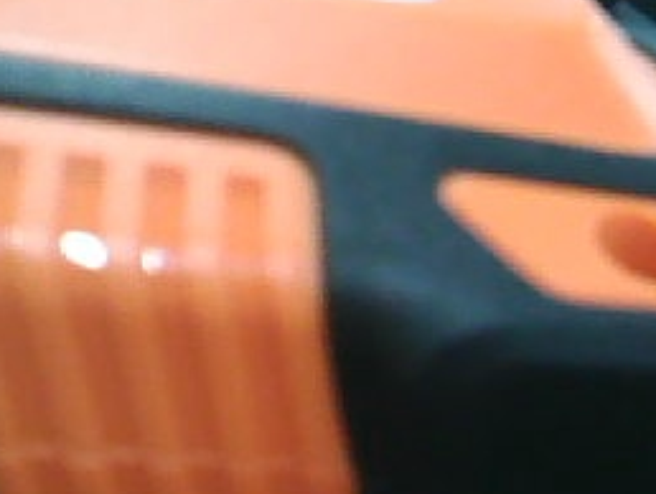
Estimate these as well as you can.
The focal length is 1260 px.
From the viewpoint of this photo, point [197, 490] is 6 cm away.
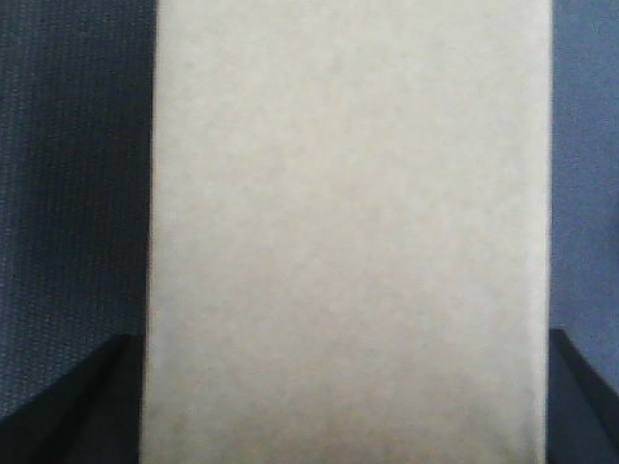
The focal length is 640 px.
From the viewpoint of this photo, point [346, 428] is 7 cm away.
